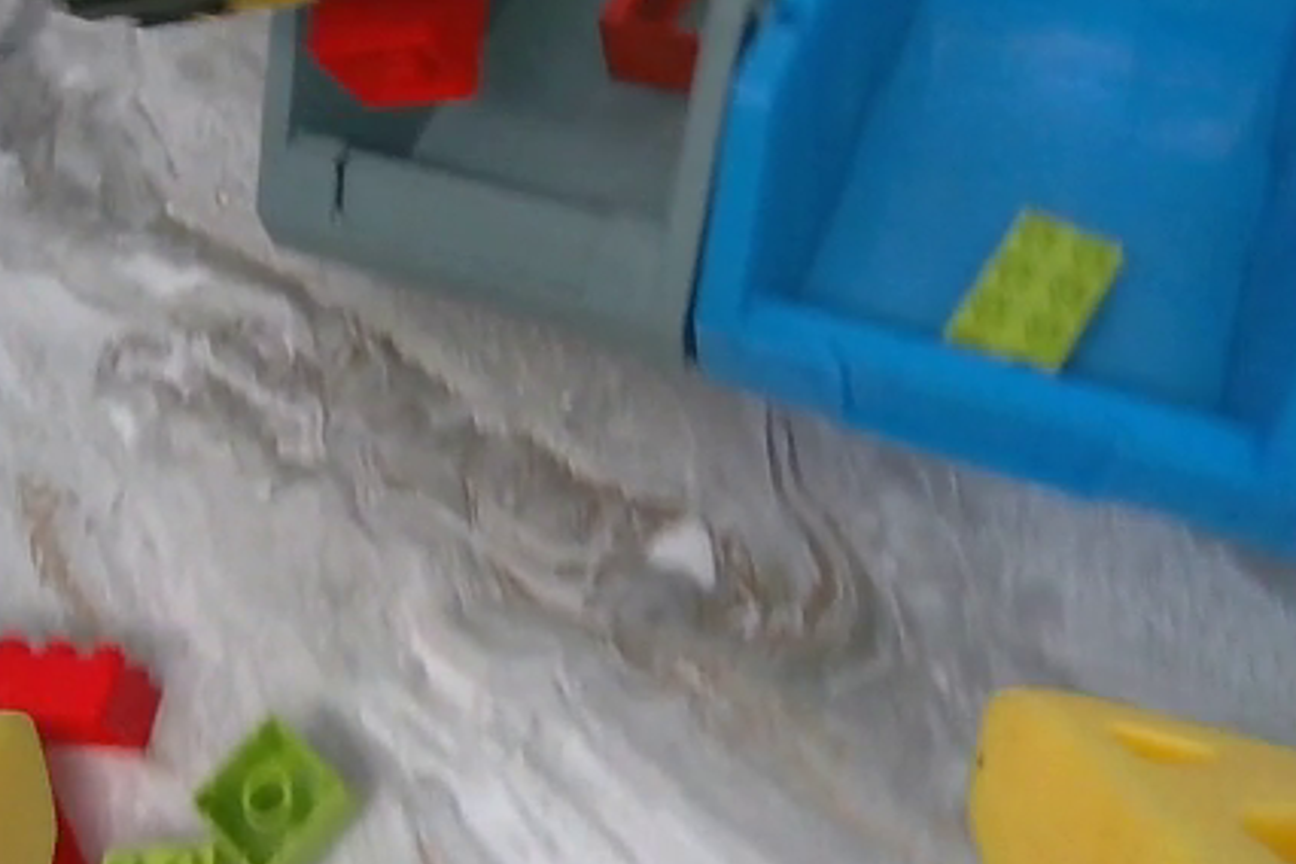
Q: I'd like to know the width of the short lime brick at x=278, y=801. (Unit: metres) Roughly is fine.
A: About 0.04 metres, judging by the image.
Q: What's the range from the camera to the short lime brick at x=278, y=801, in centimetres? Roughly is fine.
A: That's 32 centimetres.
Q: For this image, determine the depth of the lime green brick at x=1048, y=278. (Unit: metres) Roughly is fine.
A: Looks like 0.35 metres.
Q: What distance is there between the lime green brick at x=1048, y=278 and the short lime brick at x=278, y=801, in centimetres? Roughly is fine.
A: It comes to 27 centimetres.
